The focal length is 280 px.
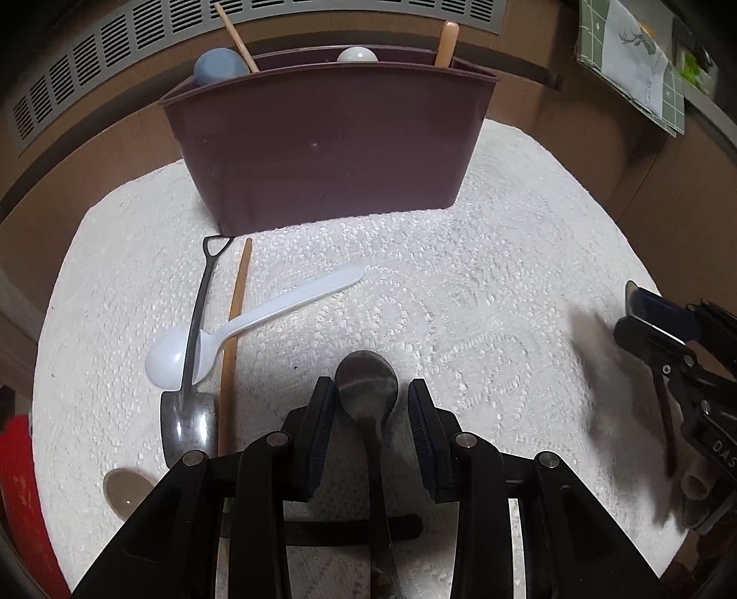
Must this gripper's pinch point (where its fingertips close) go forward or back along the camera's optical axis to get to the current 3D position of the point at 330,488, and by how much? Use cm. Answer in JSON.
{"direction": "back", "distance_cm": 2.8}

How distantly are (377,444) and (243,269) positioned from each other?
0.12 meters

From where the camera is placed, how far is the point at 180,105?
0.08 m

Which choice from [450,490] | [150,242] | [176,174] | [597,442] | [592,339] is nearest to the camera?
[450,490]

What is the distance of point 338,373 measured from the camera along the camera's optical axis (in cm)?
12.6

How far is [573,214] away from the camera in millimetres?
208

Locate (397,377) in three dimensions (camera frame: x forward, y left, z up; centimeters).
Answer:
(13.0, -1.3, -3.1)

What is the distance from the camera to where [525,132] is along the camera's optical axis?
32.4 centimetres

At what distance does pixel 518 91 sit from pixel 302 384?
0.43 m

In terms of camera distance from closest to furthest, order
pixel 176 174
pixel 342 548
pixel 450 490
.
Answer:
pixel 450 490 → pixel 342 548 → pixel 176 174

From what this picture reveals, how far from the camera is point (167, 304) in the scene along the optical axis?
142 millimetres

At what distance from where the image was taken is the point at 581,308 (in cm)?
15.6

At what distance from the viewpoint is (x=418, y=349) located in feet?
0.45

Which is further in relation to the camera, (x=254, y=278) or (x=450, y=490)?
(x=254, y=278)

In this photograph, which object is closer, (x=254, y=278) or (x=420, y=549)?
(x=420, y=549)

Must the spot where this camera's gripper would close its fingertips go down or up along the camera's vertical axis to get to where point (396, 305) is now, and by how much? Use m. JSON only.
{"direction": "up", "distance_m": 0.038}

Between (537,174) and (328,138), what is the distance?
23.3 centimetres

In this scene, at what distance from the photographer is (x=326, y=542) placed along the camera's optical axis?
3.46 inches

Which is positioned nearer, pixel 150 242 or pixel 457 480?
pixel 457 480

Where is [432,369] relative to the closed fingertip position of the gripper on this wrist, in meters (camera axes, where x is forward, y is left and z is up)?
(0.002, -0.030, 0.007)

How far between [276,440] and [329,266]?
10.8cm

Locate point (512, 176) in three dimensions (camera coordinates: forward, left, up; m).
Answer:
(0.227, -0.138, 0.130)

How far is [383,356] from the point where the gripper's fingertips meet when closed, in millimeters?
15

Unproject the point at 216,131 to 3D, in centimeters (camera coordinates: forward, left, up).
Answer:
(10.5, 7.6, 9.0)

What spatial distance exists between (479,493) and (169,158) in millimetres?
363

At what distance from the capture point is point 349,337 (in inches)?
5.47

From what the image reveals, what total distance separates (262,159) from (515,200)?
0.20m
